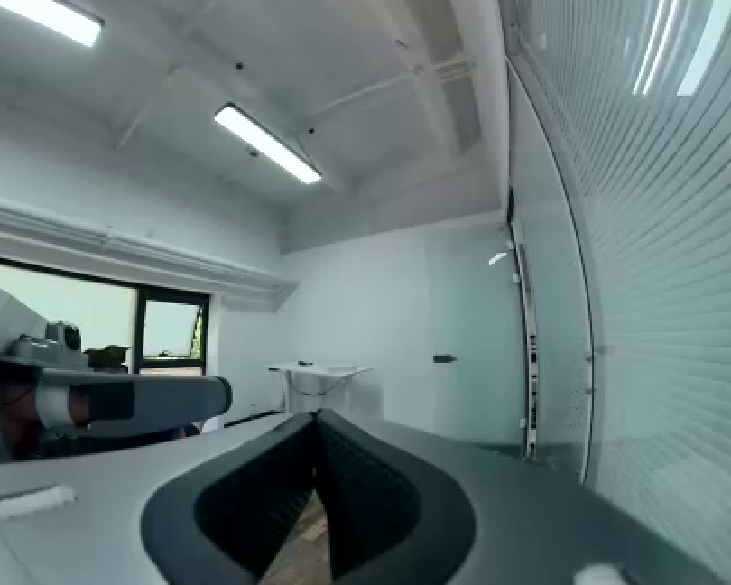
Which is farther from the spot the photo was taken from, point 307,390 or point 266,143? point 307,390
Quick one: depth of point 175,107 in m? Leave out the unit. 1.85
Distance of point 383,210 from the lens in m? Leave out the unit. 3.40
Which has the lower depth value, point 161,154 or point 91,306? point 91,306
In this picture, how far from the camera is point 336,297 in m? Leave out the unit. 3.48
